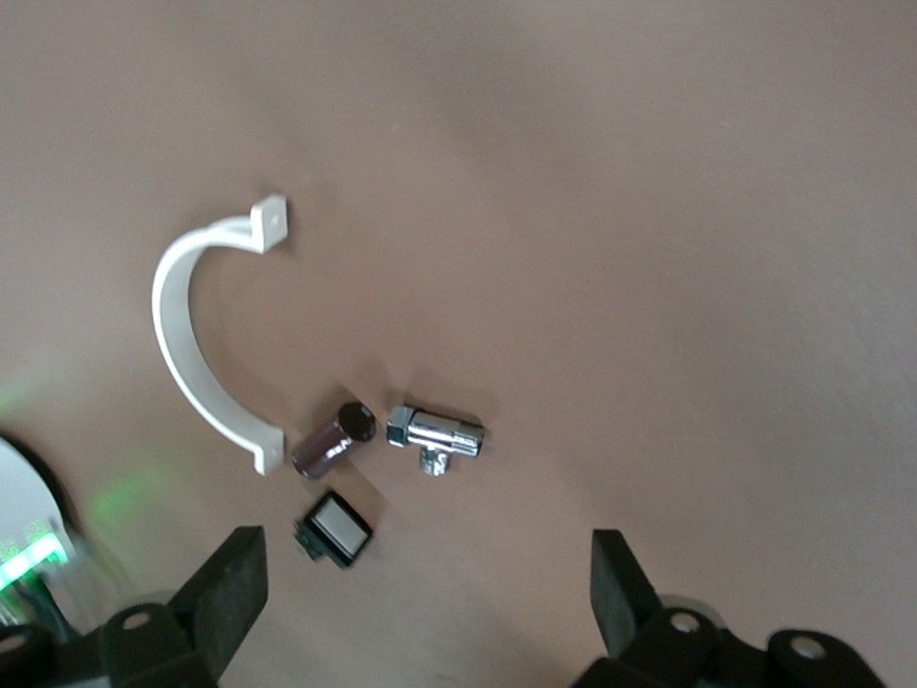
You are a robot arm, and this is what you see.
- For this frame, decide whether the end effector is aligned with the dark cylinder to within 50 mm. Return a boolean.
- False
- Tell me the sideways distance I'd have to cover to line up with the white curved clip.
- Roughly 185 mm to the left.
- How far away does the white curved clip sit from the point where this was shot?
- 400 mm, roughly.
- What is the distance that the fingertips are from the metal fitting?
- I estimate 175 mm.
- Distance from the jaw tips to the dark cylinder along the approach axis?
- 196 mm forward.
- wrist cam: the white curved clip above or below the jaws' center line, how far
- You need 45 mm up.
